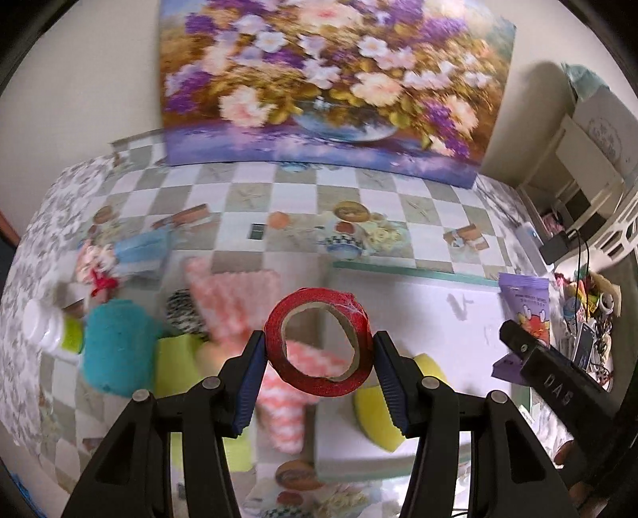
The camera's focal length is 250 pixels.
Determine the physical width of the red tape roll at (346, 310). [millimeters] Around 53 millimeters across.
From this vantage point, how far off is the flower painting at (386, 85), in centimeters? I'd estimate 28.3 centimeters.
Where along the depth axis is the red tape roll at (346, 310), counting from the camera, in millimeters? It's roughly 121 millimeters from the lens.
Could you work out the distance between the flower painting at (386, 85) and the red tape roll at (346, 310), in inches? It comes to 14.1 inches.
